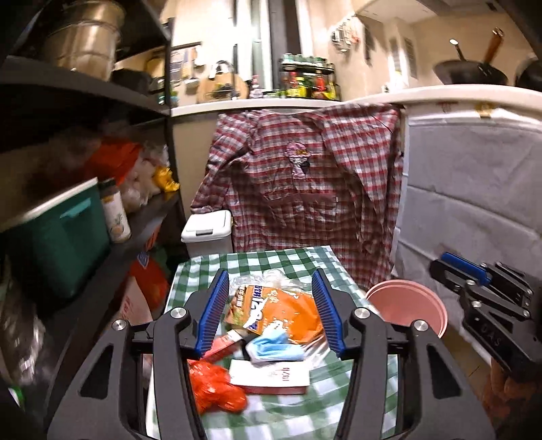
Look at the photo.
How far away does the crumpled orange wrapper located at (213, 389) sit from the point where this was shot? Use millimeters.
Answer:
Roughly 195mm.
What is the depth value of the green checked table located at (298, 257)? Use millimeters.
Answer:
Roughly 619mm.
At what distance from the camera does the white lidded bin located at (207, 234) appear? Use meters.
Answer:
Roughly 0.733m.
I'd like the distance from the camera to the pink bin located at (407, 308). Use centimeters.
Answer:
Roughly 50.3cm.
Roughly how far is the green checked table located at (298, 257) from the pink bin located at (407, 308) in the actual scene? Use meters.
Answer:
Roughly 0.391m.
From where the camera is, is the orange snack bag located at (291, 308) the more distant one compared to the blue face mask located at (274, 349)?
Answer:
Yes.
